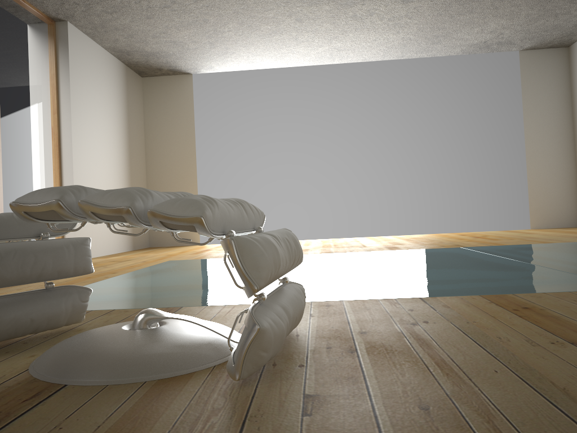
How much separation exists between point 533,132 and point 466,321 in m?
6.17

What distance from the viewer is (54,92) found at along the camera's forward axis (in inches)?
199

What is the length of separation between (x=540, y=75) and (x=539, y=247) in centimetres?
393

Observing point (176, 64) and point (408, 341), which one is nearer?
point (408, 341)

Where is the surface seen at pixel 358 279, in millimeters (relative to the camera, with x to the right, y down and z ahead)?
(353, 395, 2515)

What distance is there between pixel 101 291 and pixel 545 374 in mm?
2157

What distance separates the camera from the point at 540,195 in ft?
22.2

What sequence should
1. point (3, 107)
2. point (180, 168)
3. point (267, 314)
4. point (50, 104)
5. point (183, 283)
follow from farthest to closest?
point (180, 168) > point (50, 104) > point (3, 107) > point (183, 283) > point (267, 314)

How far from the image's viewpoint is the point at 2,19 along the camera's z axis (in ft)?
14.0

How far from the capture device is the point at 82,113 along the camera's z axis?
210 inches

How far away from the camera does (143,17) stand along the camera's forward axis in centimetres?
513

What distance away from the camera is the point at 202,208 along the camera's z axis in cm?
104

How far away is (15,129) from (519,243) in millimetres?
4514

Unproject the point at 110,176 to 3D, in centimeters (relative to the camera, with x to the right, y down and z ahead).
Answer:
(-212, -29, 596)

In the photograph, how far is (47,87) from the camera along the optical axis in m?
4.94

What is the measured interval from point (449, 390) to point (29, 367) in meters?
0.97

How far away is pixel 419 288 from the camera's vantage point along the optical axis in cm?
213

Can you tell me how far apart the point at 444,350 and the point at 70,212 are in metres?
0.92

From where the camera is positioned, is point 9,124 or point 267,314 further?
point 9,124

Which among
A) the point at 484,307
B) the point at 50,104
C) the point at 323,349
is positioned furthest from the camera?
the point at 50,104

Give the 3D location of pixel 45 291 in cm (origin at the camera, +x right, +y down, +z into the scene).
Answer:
(-76, 28, 157)

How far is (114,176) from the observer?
239 inches

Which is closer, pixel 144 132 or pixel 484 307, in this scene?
pixel 484 307
